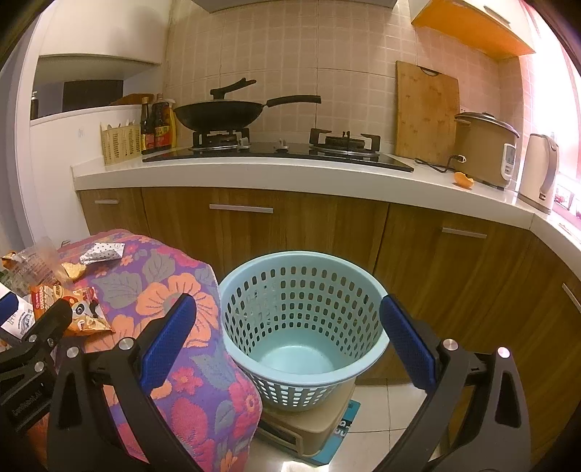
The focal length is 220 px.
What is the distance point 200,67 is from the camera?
794 millimetres

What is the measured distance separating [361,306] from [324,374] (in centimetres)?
19.6

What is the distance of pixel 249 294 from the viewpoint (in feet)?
1.31

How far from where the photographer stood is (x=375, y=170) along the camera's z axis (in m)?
0.39

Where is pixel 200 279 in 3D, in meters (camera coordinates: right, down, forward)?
(-0.116, 0.057, 0.272)

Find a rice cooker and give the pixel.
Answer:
[485,145]

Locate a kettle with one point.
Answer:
[541,171]

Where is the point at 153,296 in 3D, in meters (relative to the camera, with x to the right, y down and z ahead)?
(-0.163, 0.072, 0.225)

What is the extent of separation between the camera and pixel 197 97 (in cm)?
86.9

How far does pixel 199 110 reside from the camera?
54.4 centimetres

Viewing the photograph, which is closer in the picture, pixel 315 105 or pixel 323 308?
pixel 323 308

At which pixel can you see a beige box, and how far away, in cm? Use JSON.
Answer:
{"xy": [301, 425], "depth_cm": 32.6}

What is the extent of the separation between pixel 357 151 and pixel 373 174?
0.25 metres

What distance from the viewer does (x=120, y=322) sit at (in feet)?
0.59

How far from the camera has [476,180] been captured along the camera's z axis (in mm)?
516

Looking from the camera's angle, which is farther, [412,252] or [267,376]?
[412,252]

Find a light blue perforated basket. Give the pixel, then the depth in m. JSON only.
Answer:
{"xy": [301, 320], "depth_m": 0.484}

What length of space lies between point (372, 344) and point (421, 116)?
889 mm

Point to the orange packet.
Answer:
(80, 309)

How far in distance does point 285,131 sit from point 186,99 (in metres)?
0.55

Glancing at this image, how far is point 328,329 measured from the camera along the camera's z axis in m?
0.46

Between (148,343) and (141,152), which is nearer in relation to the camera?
(148,343)

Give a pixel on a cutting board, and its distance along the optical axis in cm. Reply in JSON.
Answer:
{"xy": [427, 113], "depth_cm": 69.7}
